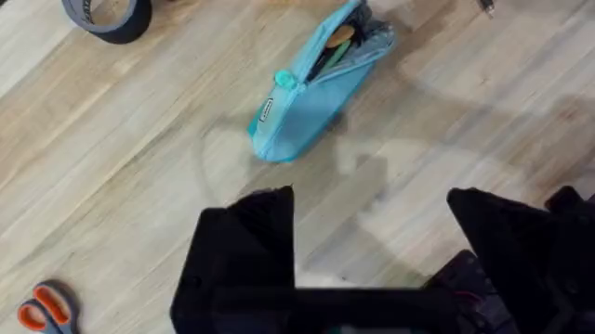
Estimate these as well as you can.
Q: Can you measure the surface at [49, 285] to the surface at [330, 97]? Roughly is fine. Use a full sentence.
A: Measured point to point, the surface at [49, 285] and the surface at [330, 97] are 48 centimetres apart.
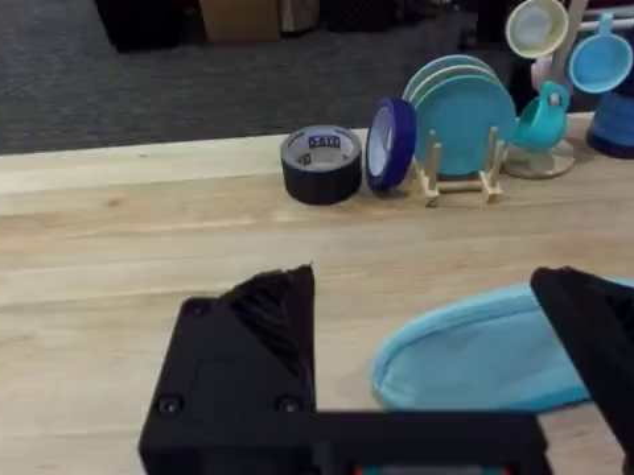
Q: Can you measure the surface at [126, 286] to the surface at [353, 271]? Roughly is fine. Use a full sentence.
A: Measured point to point, the surface at [126, 286] and the surface at [353, 271] are 23 centimetres apart.
